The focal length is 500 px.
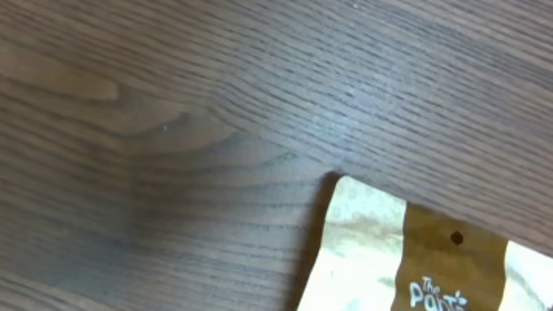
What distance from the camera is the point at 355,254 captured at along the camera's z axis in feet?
0.859

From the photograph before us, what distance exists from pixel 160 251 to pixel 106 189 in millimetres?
47

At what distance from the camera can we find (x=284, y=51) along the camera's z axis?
27.9cm

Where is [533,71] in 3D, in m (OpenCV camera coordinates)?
(0.139, -0.044, 0.299)

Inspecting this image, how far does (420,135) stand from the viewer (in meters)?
0.294

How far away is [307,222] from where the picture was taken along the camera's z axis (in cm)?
29.1

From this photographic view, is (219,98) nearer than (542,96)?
Yes

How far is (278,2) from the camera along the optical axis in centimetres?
27.6

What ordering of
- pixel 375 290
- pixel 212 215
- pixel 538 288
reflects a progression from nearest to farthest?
pixel 375 290 < pixel 212 215 < pixel 538 288

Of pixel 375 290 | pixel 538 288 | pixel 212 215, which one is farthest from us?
pixel 538 288

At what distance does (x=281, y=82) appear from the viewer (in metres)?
0.281

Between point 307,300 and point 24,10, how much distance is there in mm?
215

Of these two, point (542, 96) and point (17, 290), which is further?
point (542, 96)

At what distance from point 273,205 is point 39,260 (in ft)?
0.457

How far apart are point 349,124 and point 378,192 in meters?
0.041

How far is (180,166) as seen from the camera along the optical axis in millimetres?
278

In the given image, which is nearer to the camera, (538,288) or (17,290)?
(17,290)

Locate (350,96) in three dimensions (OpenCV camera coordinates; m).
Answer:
(0.039, -0.031, 0.287)

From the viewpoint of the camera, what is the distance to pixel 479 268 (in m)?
0.290

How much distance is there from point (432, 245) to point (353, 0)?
13.8 cm

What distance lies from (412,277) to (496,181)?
8.0cm

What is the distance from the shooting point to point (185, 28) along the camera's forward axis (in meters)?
0.271

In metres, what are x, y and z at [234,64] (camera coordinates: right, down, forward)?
(-0.023, -0.049, 0.276)
